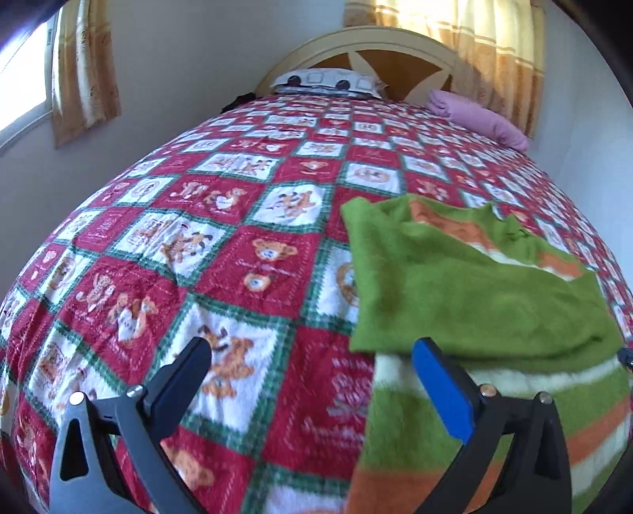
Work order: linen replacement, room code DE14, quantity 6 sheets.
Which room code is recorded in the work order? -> The recorded room code is DE14.
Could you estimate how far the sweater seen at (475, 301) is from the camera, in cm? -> 16.0 cm
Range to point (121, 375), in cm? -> 12.3 cm
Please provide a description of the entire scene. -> A bed with a rounded headboard stands in a room with pale walls and patterned curtains, and it is covered by a red, white and green patchwork-style bedspread decorated with teddy bears. A green garment with orange and white stripes lies on the bed, and pillows rest near the headboard. Dark gripper fingers are visible at the lower edge of the view.
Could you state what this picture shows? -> The picture shows a bedroom in which a striped green garment lies on a bed, viewed from behind dark gripper fingers.
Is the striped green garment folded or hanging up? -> The garment is folded over on itself.
